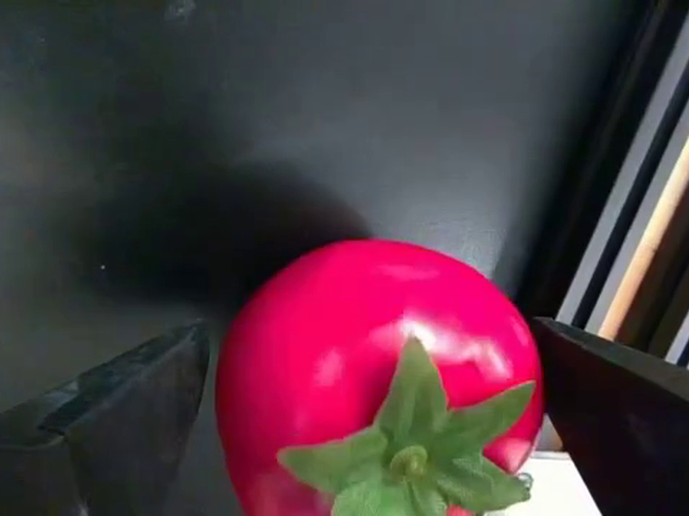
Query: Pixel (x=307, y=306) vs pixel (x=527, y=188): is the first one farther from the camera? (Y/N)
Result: N
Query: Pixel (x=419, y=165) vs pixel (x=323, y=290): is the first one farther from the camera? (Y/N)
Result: Y
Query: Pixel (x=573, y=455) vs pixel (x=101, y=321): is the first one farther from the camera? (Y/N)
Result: N
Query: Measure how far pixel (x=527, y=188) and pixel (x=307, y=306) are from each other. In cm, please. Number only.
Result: 9.1
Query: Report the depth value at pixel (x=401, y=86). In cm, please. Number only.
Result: 12.5
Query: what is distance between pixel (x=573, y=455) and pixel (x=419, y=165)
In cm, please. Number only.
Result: 8.0
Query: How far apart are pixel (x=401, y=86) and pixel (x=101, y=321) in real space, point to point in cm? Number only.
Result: 10.0
